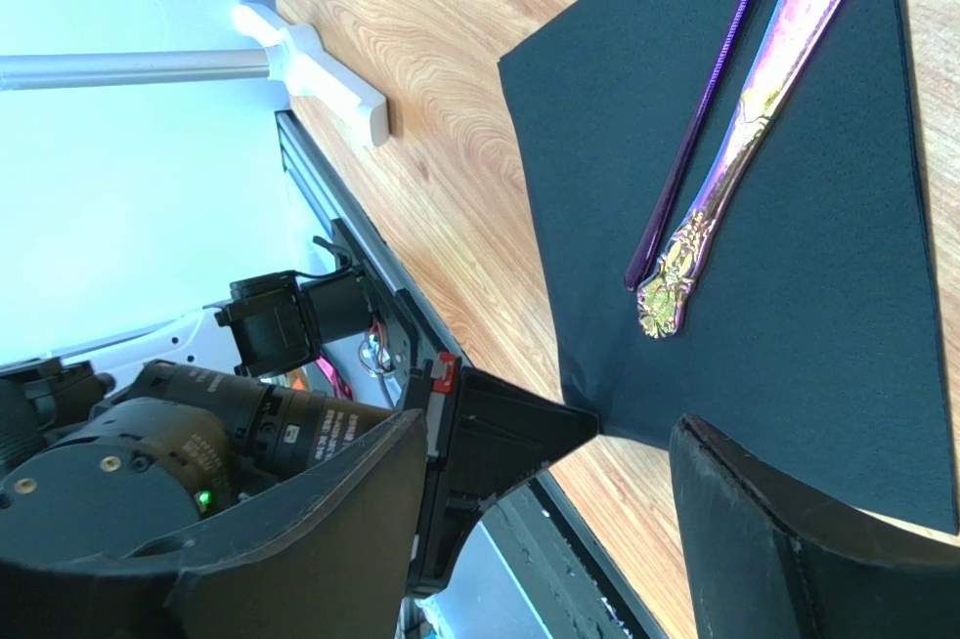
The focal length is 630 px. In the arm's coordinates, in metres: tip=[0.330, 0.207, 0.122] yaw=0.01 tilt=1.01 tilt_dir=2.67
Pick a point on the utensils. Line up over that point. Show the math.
Utensils: at (729, 140)
Where the gripper would land: (824, 310)
Gap right in the image: about -0.044 m
Gap up in the image: about 0.048 m
Image right, in the arm's axes = (cos(yaw), sin(yaw)) = (cos(0.01), sin(0.01)) = (1.000, 0.010)
Image up, in the arm's axes = (-sin(yaw), cos(yaw)) = (-0.010, 1.000)
Move = gap right * image right + gap up * image up = -0.044 * (1.000, 0.010) + 0.048 * (-0.010, 1.000) = (-0.044, 0.048) m
Target = tip + move = (0.330, 0.207) + (-0.044, 0.048) = (0.286, 0.255) m
Distance to move = sqrt((-0.044)^2 + 0.048^2) = 0.065 m
Lined up to begin with (within 0.02 m)? 0.065 >= 0.02, so no
